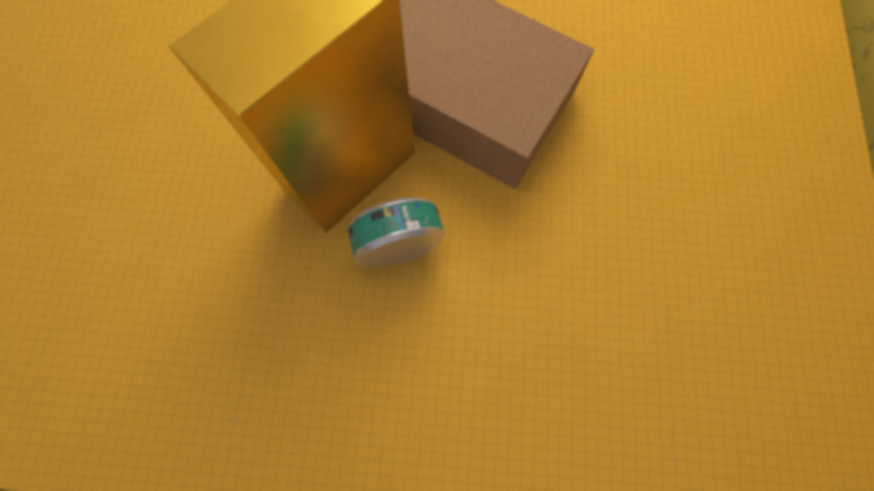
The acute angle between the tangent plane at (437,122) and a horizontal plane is 90 deg.
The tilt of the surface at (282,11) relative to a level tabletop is 0 deg.
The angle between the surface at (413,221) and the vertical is 67 deg.
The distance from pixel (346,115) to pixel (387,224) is 9.3 cm.
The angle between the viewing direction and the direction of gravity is 16 deg.
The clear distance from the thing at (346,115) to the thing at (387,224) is 2.9 cm.
